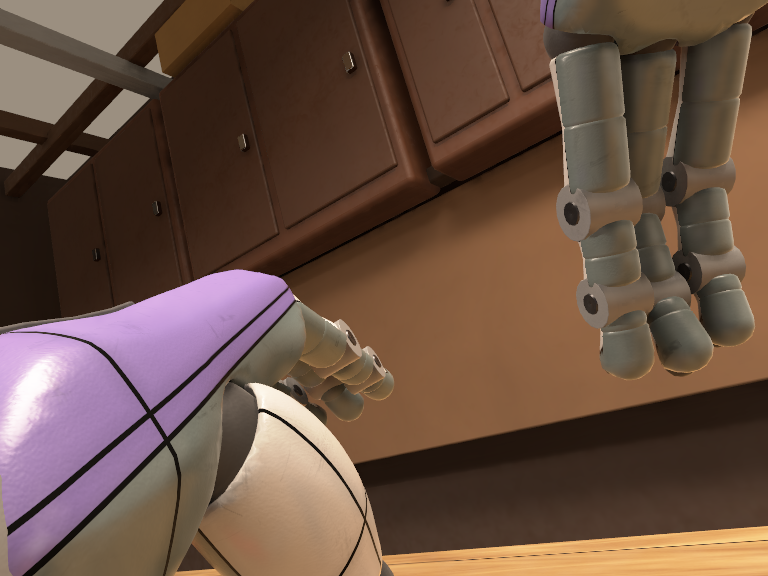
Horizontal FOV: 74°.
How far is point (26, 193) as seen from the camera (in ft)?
12.823

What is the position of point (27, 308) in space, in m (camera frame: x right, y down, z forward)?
(-2.557, 0.147, 3.640)

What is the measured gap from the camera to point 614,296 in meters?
0.134

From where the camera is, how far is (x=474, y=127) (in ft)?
5.317

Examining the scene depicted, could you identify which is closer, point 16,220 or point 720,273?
point 720,273

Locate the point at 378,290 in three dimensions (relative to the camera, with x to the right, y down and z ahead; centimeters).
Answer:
(-2.3, 1.0, 207.9)

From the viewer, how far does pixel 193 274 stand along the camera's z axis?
242.6 cm

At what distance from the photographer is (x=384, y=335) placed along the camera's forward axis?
2.055 metres

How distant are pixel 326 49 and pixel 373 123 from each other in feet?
1.331

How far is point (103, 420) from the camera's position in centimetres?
6.2

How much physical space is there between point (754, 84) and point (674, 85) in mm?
195

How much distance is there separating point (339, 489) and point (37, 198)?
15.666 feet

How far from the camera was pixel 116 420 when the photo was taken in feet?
0.206

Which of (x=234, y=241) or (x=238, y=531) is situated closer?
(x=238, y=531)

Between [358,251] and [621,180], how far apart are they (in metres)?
2.026

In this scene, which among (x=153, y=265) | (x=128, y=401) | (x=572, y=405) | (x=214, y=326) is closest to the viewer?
(x=128, y=401)

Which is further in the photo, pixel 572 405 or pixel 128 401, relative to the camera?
pixel 572 405

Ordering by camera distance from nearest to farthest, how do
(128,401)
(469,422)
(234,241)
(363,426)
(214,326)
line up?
(128,401) → (214,326) → (469,422) → (363,426) → (234,241)

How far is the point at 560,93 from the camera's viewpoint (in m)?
0.128

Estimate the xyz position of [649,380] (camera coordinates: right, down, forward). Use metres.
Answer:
(0.791, 0.276, 1.513)

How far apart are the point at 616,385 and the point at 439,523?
41.09 inches

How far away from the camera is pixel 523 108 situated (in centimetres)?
153.2

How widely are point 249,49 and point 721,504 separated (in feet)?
8.125
